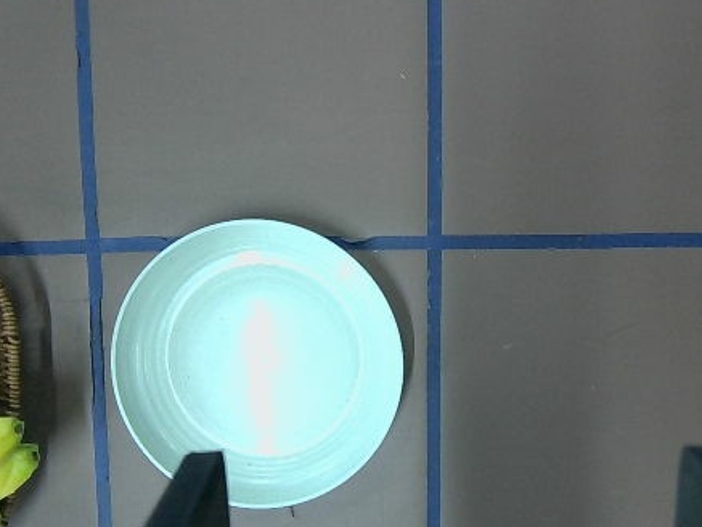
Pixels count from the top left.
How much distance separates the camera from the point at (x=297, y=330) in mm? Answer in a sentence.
I'd say 523 mm.
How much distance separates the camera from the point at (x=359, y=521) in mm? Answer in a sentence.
I'd say 536 mm.
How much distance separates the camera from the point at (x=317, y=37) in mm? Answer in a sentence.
I'd say 512 mm.
